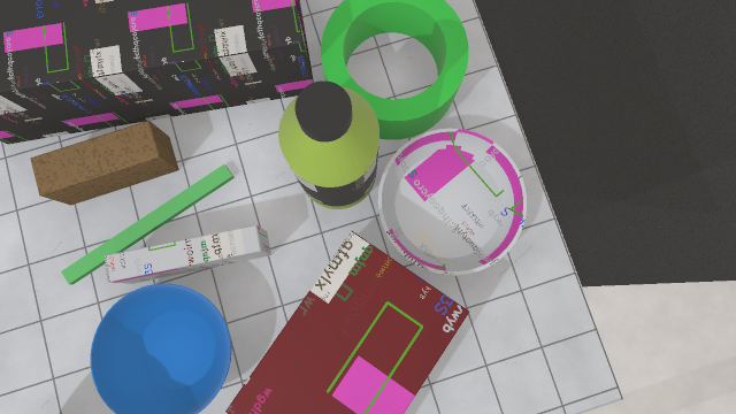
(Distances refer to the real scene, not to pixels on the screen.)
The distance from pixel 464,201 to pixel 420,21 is 14 centimetres.
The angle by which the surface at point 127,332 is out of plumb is 38°.
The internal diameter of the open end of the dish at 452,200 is 11 centimetres.
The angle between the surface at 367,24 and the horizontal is 90°.
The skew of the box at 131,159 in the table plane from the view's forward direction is 70°.
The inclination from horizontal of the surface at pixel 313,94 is 0°.
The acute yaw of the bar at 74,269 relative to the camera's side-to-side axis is 35°.
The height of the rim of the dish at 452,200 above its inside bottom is 2 centimetres.
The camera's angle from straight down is 9°.
